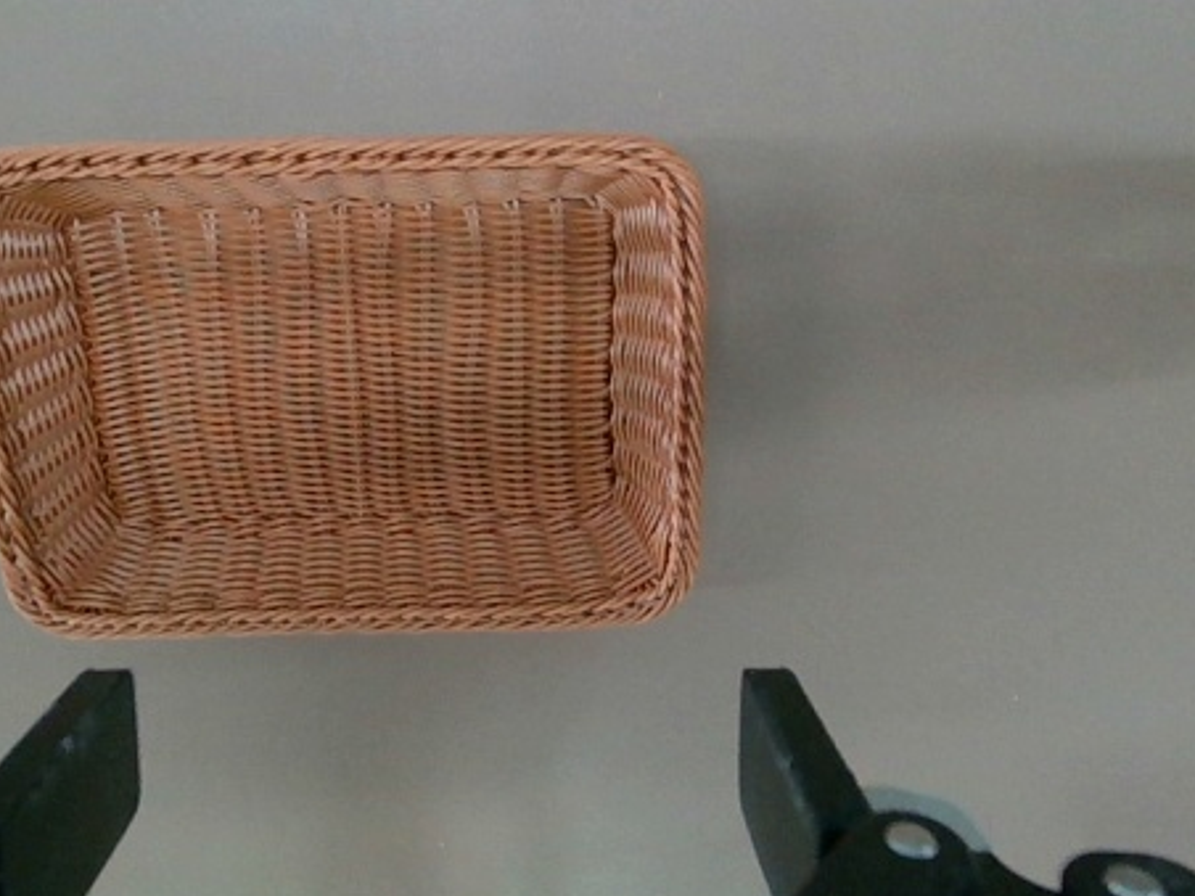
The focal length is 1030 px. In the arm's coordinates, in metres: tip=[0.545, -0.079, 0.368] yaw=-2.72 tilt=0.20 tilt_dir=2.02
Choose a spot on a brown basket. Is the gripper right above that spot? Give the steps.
Brown basket: pixel (305, 384)
Going straight down, the gripper lands at: (479, 223)
Error right in the image ≈ -0.092 m
Error up in the image ≈ -0.084 m
Image right, in the arm's axes = (cos(yaw), sin(yaw)) = (cos(-2.72), sin(-2.72)) = (-0.912, -0.409)
Image up, in the arm's axes = (-sin(yaw), cos(yaw)) = (0.409, -0.912)
Move = error right · image right + error up · image up = -0.092 · (-0.912, -0.409) + (-0.084) · (0.409, -0.912) = (0.050, 0.114) m
New position = tip + move = (0.545, -0.079) + (0.050, 0.114) = (0.595, 0.035) m
Length of the move = √(0.050² + 0.114²) = 0.124 m
Lined up (within 0.02 m)? 0.124 ≥ 0.02, so no
